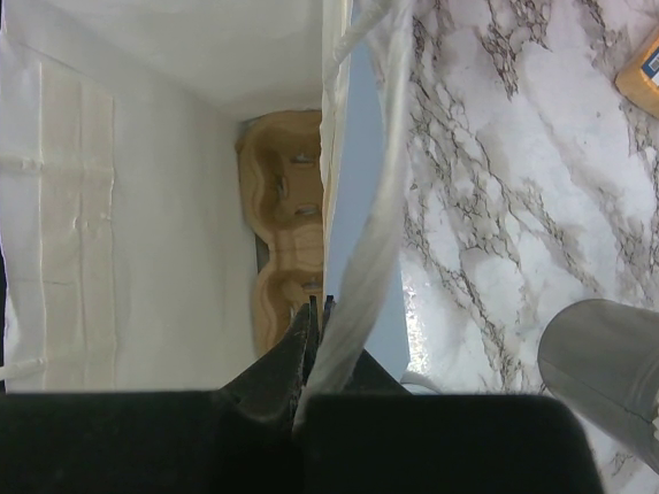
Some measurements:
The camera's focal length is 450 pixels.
Input: Find the depth of point (567, 345). Answer in meters. Number only.
Output: 0.367
Input: depth of point (457, 276)
Answer in meters. Number only.
Output: 0.410
Input: How far back from the lens is point (468, 321)? Answer in meters. Number only.
Output: 0.410
Input: Please tell me the depth of point (644, 301) as seen from the camera. Answer in meters. Number only.
Output: 0.403
Input: Say the depth of point (608, 129). Answer in meters. Number only.
Output: 0.403
Input: Estimate how far from the lens point (583, 122) is. Answer in meters. Number only.
Output: 0.404
